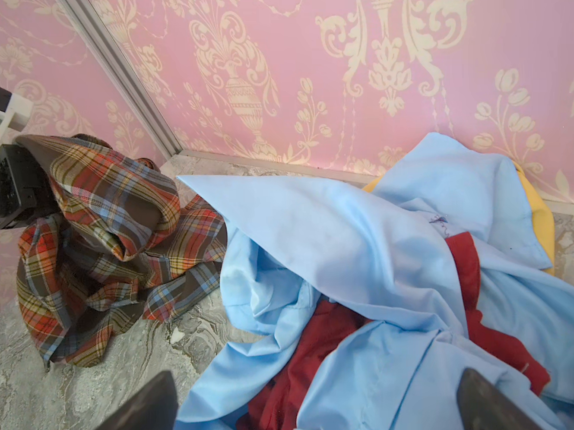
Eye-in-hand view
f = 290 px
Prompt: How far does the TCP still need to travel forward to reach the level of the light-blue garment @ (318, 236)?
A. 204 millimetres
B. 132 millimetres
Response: B

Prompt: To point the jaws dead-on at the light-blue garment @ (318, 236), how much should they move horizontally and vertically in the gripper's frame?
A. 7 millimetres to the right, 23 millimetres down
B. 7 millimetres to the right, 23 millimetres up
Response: A

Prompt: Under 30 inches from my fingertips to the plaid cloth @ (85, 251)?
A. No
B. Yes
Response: B

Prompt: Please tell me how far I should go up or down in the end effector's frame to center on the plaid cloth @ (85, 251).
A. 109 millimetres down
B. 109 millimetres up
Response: A

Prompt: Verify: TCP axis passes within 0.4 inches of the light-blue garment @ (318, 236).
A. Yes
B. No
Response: B

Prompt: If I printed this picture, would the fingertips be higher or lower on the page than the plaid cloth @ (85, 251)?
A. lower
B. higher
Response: A

